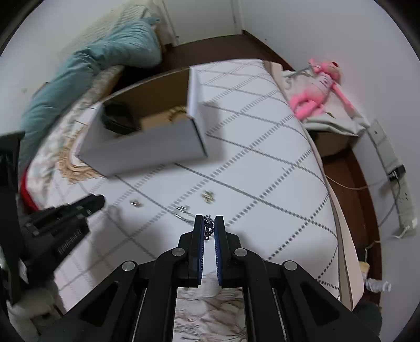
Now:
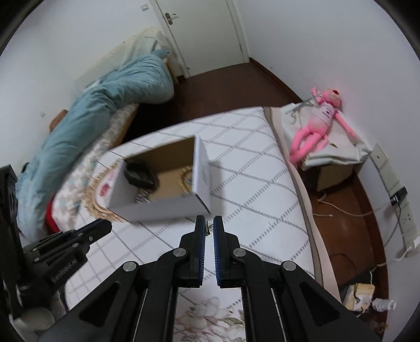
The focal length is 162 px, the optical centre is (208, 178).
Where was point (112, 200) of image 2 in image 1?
[83, 147]
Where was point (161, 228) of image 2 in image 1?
[142, 179]
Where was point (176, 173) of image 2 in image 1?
[163, 115]
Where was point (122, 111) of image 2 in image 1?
[106, 72]
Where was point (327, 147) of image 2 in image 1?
[325, 115]
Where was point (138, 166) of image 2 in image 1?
[119, 110]
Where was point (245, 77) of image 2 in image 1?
[236, 47]
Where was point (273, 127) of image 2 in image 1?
[274, 79]
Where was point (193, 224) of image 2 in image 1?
[183, 170]
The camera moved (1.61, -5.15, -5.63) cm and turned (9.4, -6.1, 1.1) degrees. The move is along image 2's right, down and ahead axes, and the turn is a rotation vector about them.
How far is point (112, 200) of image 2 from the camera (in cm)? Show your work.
Match in image 1: (83, 147)
Lens distortion: too large to triangulate
Depth by eye ≈ 26.2 cm
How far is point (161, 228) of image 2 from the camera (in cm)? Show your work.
Match in image 1: (142, 179)
Lens distortion: too large to triangulate
Depth by eye ≈ 27.4 cm
